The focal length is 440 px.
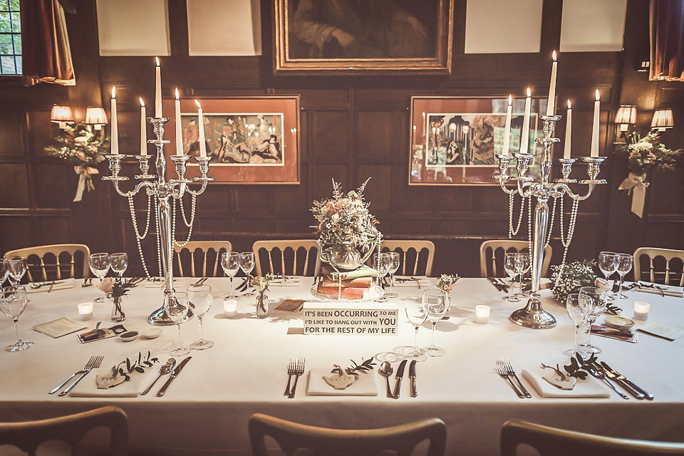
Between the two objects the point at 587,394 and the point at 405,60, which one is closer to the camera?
the point at 587,394

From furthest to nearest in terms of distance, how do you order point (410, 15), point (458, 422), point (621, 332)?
point (410, 15), point (621, 332), point (458, 422)

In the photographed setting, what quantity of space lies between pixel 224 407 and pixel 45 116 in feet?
15.5

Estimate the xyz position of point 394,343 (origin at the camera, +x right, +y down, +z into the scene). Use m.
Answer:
(0.23, 0.51, 1.94)

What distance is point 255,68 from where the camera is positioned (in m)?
4.57

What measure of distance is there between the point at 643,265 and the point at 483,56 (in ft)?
9.00

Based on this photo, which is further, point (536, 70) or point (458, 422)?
point (536, 70)

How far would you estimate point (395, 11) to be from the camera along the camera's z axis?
4.38 m

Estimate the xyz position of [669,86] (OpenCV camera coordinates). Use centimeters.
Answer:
(327, -141, 441)

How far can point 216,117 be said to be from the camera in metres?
4.63

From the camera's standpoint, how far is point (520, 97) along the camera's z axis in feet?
14.7

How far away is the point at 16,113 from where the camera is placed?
480cm

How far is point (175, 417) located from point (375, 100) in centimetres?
376

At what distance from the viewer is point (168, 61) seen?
4586mm

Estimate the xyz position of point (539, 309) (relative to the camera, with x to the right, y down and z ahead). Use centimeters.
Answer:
(98, 40, 219)

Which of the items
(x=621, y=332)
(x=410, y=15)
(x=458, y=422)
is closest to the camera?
(x=458, y=422)

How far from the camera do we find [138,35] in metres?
4.56

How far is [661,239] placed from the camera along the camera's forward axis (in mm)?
4699

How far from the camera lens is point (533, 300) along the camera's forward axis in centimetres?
219

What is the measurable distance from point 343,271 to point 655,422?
1488mm

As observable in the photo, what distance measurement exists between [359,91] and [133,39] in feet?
7.87

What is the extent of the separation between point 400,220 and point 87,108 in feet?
11.3

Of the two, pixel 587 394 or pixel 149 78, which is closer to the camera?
pixel 587 394
